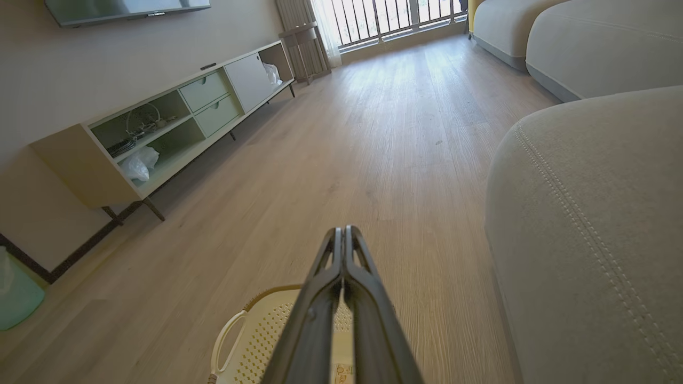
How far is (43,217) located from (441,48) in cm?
306.7

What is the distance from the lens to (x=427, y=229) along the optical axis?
745 mm

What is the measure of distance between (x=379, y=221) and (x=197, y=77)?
4.415 ft

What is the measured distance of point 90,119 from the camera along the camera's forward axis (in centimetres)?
96.4

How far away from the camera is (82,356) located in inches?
28.64

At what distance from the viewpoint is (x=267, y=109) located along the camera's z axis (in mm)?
2566

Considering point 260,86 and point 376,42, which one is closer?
point 260,86

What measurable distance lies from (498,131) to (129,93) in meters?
1.876

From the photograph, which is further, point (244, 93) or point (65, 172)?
point (244, 93)

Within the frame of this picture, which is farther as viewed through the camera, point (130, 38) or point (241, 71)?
point (241, 71)

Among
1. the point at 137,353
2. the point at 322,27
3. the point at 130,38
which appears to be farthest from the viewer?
the point at 322,27

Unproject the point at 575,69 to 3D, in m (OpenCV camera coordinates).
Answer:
(0.811, -0.425, 0.876)

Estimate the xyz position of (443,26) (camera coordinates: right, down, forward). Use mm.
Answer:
(1154, -1861, 2907)

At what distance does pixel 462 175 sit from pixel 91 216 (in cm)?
170.5

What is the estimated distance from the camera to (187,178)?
5.434 ft

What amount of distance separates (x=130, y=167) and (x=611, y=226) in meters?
1.522

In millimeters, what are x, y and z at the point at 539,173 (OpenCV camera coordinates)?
(241, -23, 315)

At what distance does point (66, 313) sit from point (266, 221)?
797 millimetres

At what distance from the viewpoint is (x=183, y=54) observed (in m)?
1.772

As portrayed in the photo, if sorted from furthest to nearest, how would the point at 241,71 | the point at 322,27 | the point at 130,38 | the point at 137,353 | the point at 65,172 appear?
the point at 322,27
the point at 241,71
the point at 130,38
the point at 65,172
the point at 137,353

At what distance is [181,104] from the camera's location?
140.9 cm

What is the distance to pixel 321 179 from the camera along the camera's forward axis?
1.147 meters

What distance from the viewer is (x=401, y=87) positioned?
1880mm
